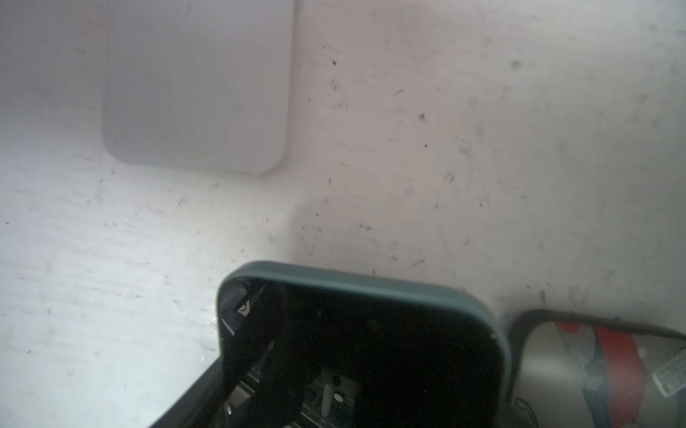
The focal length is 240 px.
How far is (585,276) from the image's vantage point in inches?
3.82

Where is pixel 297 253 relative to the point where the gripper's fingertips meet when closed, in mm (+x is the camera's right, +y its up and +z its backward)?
(-16, 34, -1)

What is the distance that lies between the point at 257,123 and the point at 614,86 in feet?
0.456

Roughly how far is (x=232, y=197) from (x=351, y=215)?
1.85 inches

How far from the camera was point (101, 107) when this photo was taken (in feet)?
0.302

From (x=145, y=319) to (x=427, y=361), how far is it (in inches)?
4.27

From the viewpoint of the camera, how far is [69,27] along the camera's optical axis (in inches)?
3.59

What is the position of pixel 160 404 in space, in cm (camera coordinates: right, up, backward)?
(-7.4, -7.5, -9.8)

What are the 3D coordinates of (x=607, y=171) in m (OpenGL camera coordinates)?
(0.105, 0.014, -0.095)

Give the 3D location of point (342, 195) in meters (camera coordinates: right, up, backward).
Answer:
(0.000, 0.005, -0.095)

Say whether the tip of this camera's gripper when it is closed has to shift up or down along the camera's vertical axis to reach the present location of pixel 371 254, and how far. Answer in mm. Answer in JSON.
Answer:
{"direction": "up", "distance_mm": 34}

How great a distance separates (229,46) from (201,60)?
0.011m

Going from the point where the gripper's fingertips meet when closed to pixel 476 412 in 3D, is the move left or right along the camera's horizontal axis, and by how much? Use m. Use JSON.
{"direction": "right", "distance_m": 0.036}

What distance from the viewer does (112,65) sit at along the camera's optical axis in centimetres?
9.1

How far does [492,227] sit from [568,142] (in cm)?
4.3

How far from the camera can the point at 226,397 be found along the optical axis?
0.063m

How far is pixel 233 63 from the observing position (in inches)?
3.50

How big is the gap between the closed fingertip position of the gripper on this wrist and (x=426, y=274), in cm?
4.4

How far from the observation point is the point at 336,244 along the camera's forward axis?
9.6 cm

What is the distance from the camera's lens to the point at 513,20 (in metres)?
0.092

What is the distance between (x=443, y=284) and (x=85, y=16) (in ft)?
0.552

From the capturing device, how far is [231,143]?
0.297 ft
